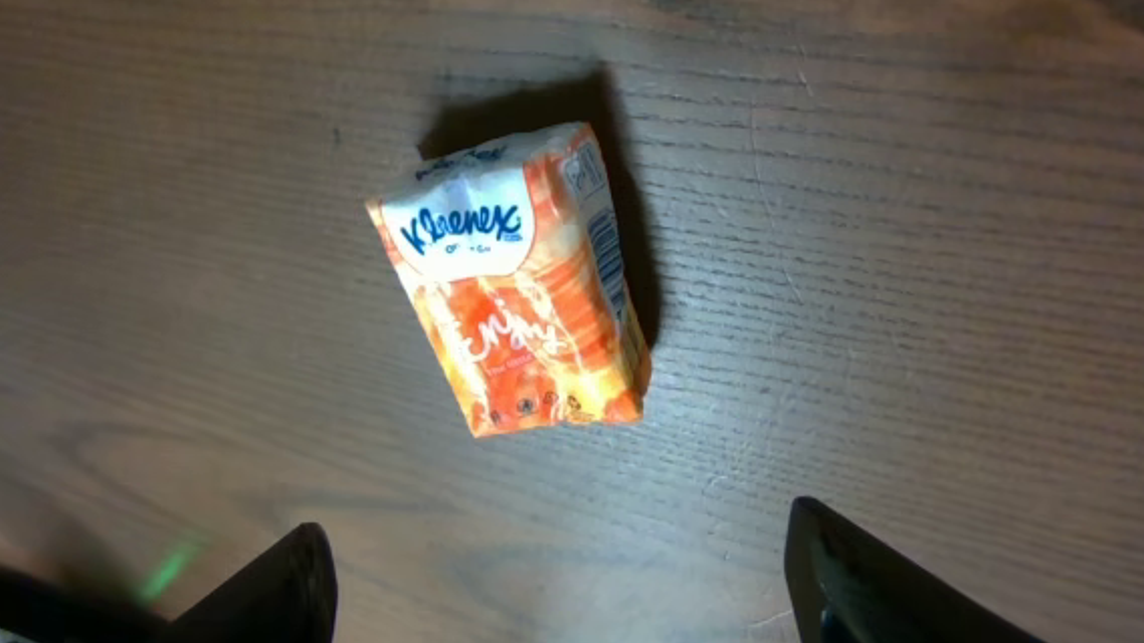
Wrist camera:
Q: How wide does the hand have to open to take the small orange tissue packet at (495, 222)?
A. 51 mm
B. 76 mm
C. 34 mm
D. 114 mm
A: A
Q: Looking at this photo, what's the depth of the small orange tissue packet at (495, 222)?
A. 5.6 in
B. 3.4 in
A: A
